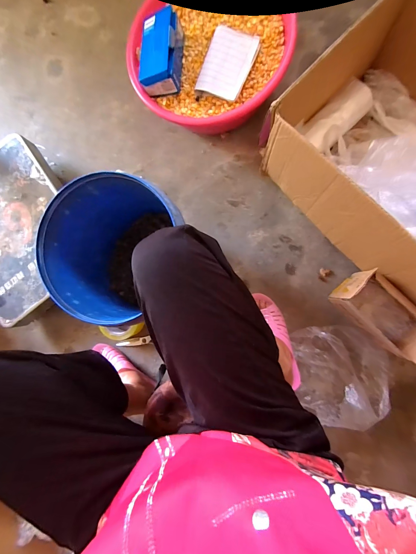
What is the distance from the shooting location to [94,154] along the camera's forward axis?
2.444 ft

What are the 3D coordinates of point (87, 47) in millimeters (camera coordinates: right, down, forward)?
(-358, -685, 760)

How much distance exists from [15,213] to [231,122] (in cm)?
57.1

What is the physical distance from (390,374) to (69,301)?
69.2cm

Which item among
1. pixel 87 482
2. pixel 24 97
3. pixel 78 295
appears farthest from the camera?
pixel 24 97

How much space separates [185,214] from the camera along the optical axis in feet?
2.243

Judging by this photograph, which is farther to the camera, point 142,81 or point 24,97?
point 24,97

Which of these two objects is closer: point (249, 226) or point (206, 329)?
point (206, 329)

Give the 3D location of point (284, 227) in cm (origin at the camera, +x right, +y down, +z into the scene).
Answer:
(18.9, -12.2, 63.2)

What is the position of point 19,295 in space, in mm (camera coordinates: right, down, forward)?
(-468, 47, 633)

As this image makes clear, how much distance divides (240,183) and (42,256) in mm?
470

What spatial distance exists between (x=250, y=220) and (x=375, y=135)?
0.329 metres

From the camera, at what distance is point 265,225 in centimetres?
64.4

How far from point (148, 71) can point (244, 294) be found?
520 mm

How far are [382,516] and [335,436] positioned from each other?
1.754 feet

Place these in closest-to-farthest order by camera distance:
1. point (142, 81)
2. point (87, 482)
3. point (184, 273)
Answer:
point (184, 273) < point (87, 482) < point (142, 81)

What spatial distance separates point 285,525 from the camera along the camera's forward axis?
0.150m

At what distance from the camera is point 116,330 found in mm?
648

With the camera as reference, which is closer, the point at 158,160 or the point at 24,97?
the point at 158,160

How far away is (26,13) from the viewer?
30.98 inches

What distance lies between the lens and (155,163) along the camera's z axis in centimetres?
69.6

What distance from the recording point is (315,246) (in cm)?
61.6

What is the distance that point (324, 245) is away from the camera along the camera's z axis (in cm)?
61.4
